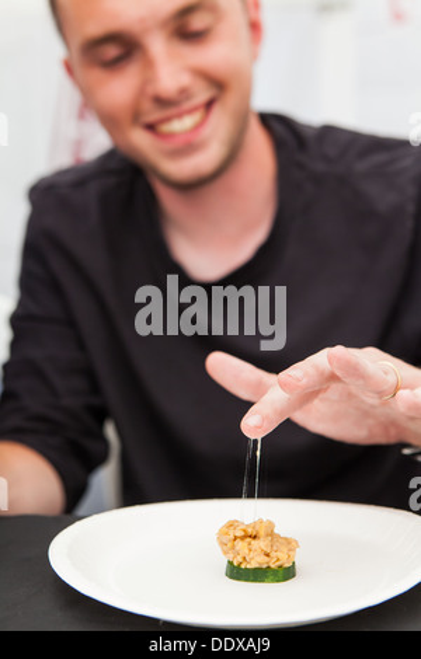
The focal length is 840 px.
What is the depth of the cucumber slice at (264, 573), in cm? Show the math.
Edges: (225, 572), (295, 573)
Physical span: about 6.1 cm
Apparent span = sqrt((295 - 225)^2 + (573 - 572)^2) = 70 px
Depth = focal length * physical span / apparent span = 840 * 6.1 / 70 = 73.2 cm
